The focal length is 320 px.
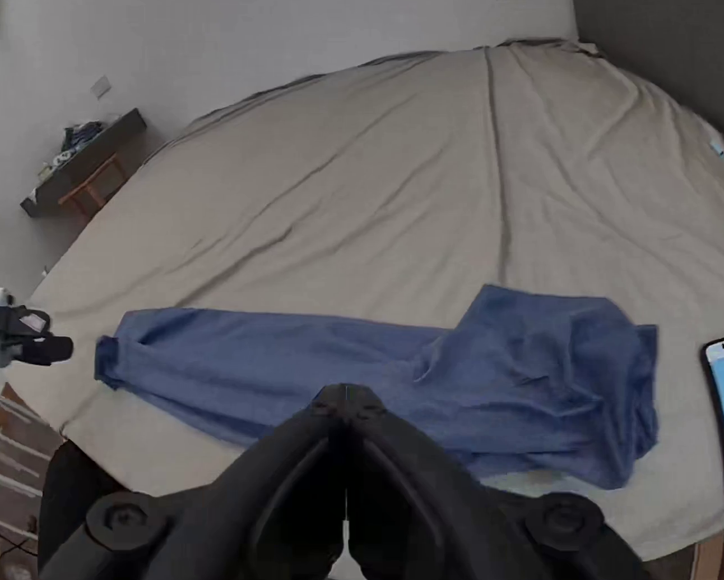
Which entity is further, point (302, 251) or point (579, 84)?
point (579, 84)

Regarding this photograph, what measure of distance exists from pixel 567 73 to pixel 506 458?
985mm

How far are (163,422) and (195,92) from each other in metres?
1.646

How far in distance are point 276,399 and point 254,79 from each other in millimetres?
1502

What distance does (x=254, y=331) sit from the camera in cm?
35.5

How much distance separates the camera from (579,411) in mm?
205

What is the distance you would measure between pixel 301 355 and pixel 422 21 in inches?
52.84

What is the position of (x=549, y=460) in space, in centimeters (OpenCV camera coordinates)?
(14.3, 13.3, 19.7)

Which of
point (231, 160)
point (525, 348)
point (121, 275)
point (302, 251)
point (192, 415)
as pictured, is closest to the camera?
point (525, 348)

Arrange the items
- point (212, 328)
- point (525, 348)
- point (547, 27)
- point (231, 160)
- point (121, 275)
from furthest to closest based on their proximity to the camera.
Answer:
point (547, 27), point (231, 160), point (121, 275), point (212, 328), point (525, 348)

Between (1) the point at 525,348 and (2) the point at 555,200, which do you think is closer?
(1) the point at 525,348

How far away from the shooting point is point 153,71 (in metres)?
1.171

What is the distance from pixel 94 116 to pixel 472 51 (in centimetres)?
224.0

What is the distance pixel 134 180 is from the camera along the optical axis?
1.061 meters

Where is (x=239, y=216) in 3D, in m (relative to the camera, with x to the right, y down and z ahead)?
(-0.229, -0.134, 0.555)

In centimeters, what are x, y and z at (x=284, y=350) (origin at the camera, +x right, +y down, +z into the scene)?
(-8.1, 6.5, 33.0)

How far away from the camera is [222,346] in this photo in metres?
0.348

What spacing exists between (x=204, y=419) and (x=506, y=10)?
1555mm

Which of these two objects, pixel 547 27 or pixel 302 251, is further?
pixel 547 27

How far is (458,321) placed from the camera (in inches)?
12.19

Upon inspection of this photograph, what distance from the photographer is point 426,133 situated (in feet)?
1.889

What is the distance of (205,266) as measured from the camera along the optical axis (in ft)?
1.584

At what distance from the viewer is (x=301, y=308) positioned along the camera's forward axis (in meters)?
0.373
